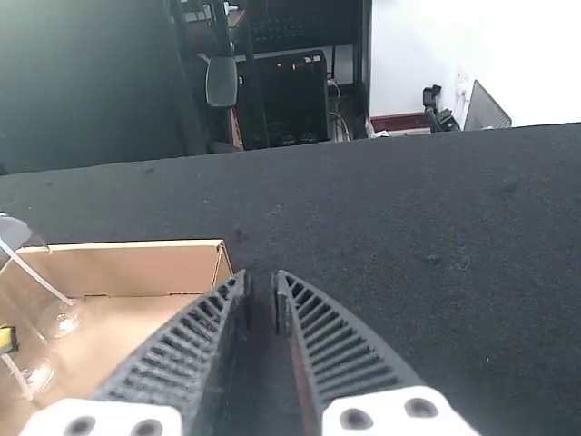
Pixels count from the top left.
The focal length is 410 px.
Give the range difference of the point at (34, 55) relative to the point at (106, 329).
Options: 30 cm | 17 cm
30 cm

Identify whichever of the point at (99, 331) and the point at (290, 299) lies farther from the camera.
Options: the point at (290, 299) | the point at (99, 331)
the point at (99, 331)

how far away is the point at (384, 166) from the camera in this shot
Options: 38 cm | 20 cm | 6 cm | 11 cm
38 cm

The point at (453, 310) closer than 10 cm to the lens?
Options: Yes | No
No

Compute the depth of the point at (509, 85) in camera coordinates.
Options: 189 cm | 109 cm
109 cm

